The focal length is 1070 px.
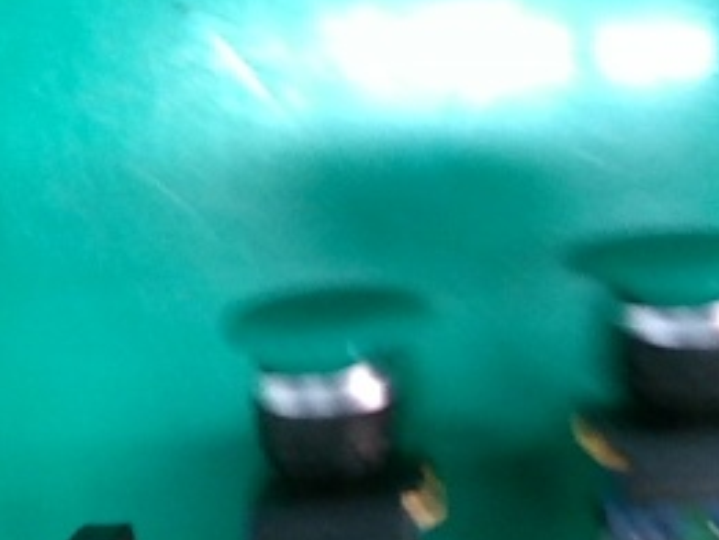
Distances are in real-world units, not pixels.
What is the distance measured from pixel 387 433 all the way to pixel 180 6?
10.3 centimetres

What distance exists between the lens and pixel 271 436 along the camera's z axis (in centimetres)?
22.3

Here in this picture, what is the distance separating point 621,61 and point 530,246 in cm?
4.7

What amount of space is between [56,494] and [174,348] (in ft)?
0.138

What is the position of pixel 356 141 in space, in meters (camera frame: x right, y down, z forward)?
(0.000, -0.029, 0.240)

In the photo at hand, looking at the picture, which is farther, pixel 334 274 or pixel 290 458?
pixel 334 274

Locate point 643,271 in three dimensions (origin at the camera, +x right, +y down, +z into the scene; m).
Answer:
(0.062, 0.000, 0.228)

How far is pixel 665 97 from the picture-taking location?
0.763ft

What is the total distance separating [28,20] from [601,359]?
14.8cm

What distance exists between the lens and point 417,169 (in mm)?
240

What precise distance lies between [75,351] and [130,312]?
15 millimetres

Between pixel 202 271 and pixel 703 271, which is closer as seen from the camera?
pixel 703 271

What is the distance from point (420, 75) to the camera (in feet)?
0.778

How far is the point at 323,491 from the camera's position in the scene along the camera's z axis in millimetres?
223

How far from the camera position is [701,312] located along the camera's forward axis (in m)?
0.214

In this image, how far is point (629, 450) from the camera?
8.45 inches

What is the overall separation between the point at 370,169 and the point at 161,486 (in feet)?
0.280

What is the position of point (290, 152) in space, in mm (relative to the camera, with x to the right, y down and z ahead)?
(-15, -26, 242)

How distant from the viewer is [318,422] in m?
0.217

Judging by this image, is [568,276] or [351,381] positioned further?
[568,276]

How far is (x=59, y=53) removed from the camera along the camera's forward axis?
244 mm
